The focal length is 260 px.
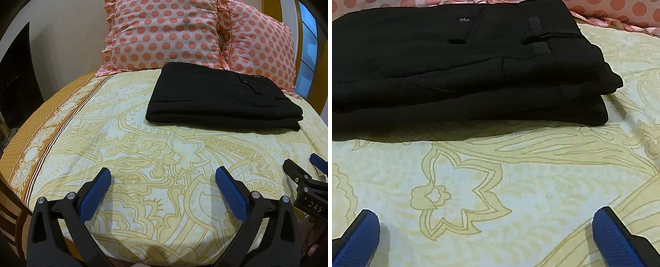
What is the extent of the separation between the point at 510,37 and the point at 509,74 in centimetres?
7.4

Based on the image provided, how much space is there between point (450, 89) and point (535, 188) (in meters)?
0.074

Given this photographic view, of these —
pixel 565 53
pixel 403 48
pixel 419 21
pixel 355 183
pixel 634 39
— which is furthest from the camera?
pixel 634 39

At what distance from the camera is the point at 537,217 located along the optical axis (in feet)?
0.375

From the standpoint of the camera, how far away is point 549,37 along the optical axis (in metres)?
0.195

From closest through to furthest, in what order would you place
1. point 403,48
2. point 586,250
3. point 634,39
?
point 586,250, point 403,48, point 634,39

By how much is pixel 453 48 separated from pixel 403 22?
0.380ft

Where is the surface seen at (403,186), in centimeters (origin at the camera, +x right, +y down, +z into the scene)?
(-4.8, 2.7, 12.7)

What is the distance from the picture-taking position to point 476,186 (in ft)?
0.420

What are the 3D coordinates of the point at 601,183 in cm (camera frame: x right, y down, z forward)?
(5.7, 2.7, 12.9)

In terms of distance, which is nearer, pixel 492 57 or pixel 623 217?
pixel 623 217

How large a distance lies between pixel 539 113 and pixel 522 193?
2.44 inches

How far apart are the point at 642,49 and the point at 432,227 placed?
0.339 metres

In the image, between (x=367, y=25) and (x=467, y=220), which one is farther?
(x=367, y=25)

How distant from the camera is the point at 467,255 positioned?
9.9 centimetres

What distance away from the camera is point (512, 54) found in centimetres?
17.3

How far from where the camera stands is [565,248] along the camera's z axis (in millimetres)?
101

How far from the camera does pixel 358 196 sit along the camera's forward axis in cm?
11.9

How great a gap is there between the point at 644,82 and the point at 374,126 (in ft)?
0.788

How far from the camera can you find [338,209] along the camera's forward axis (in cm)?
11.1

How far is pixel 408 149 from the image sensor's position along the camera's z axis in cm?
14.7

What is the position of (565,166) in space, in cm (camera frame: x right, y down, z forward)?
(3.9, 1.8, 13.9)

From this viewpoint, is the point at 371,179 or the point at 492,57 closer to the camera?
the point at 371,179
